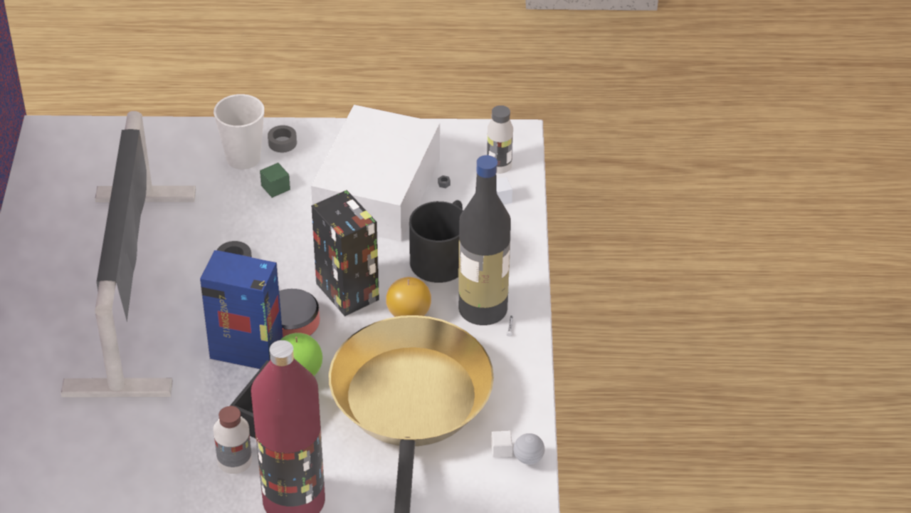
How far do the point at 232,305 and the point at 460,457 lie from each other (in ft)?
1.296

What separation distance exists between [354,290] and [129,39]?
2200mm

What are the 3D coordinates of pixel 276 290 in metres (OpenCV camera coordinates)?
(-0.261, 0.049, 2.800)

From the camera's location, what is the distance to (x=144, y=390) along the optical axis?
2.810 meters

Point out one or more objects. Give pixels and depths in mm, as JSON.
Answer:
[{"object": "bottle", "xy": [232, 441], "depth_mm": 2667}, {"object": "box", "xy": [381, 166], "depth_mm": 3057}]

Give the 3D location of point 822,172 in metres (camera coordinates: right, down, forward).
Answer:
(0.874, -0.199, 4.573)

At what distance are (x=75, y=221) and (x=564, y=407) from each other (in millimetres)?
1336

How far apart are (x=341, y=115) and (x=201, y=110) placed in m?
0.344

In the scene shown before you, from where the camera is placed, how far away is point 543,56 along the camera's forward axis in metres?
4.875

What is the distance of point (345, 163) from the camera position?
306.1cm

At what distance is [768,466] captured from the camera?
3.939m

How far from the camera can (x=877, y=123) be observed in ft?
15.425

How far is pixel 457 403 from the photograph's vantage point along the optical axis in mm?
2807

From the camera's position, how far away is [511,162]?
316.6 centimetres

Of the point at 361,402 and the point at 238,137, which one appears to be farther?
the point at 238,137

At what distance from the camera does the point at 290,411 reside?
2.491 m

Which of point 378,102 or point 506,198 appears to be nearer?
point 506,198

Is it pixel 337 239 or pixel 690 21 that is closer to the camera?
pixel 337 239
